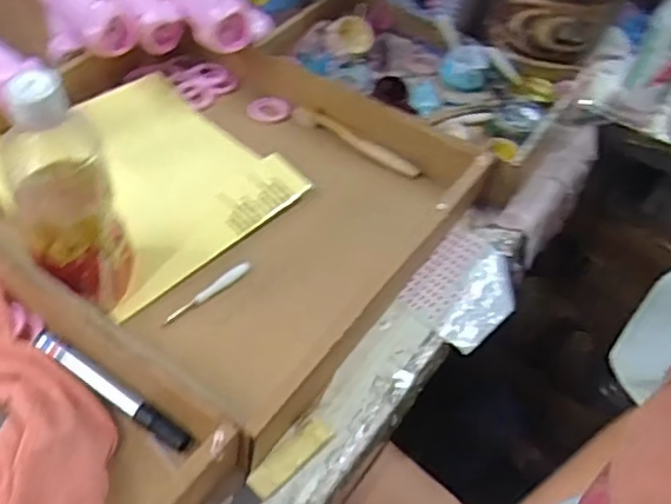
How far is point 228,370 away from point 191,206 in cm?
16.0

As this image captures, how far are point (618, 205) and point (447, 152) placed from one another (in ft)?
1.625

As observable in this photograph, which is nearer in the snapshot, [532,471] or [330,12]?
[330,12]

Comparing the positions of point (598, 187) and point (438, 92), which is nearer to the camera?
point (438, 92)

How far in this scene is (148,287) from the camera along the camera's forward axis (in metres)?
0.515

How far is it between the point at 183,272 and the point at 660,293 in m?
0.350

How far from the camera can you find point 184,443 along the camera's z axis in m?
0.428

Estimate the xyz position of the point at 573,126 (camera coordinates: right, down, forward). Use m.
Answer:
(0.218, -0.115, 0.659)

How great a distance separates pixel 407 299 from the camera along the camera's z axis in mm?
554

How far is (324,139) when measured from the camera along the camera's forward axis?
66.5 cm

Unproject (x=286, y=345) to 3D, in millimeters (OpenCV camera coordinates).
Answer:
(-38, 71, 503)

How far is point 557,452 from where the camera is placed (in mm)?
1199

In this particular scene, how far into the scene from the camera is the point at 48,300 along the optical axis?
44.8 cm

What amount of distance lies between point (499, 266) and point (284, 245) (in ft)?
0.608

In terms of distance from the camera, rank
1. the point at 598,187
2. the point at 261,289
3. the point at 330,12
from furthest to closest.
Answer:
the point at 598,187, the point at 330,12, the point at 261,289

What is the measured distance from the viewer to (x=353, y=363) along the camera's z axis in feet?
1.669

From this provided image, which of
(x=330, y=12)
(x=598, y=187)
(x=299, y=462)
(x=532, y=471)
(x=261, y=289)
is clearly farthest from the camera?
(x=532, y=471)

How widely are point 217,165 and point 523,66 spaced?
346 mm

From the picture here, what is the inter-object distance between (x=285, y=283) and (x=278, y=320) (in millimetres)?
34

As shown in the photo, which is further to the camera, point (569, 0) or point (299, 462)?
point (569, 0)

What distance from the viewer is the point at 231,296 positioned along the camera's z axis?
0.518 meters

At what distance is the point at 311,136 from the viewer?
2.194 feet

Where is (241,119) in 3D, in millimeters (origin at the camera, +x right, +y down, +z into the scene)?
(-94, -130, 666)
